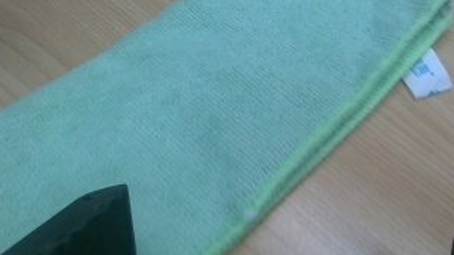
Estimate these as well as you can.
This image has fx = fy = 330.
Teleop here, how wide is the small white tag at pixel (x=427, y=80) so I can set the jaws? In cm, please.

About 2.0 cm

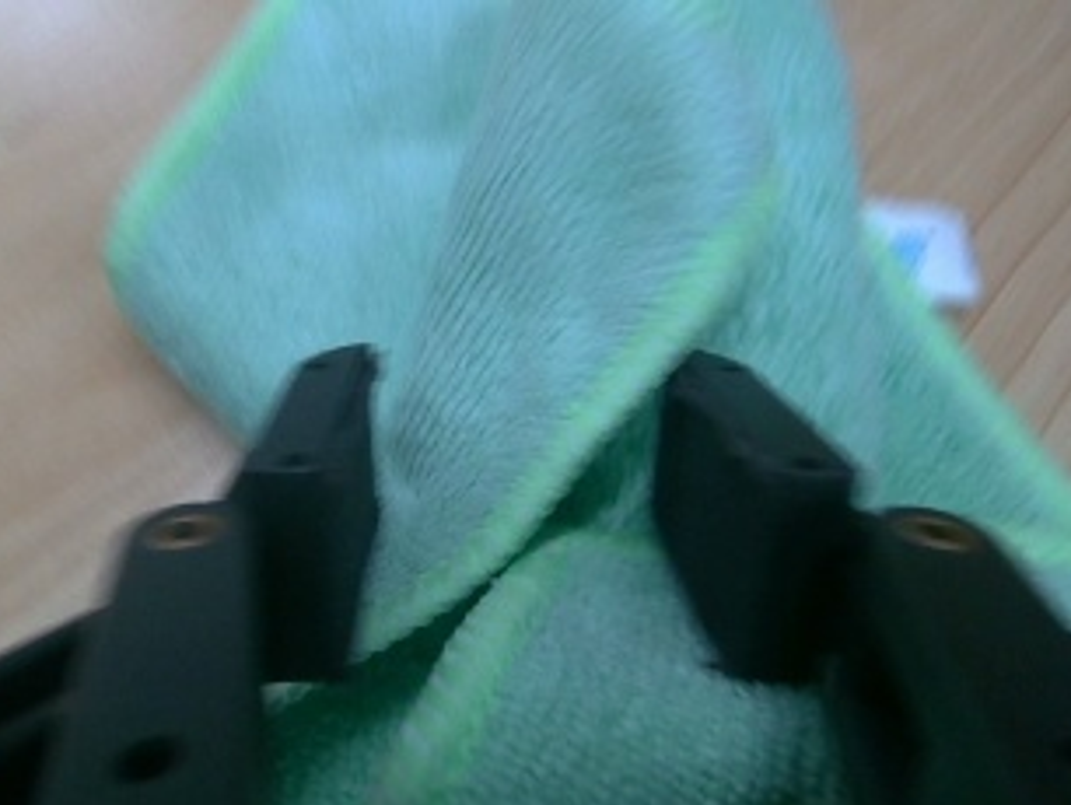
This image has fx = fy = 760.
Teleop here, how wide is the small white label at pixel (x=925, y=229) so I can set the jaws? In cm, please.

About 2.5 cm

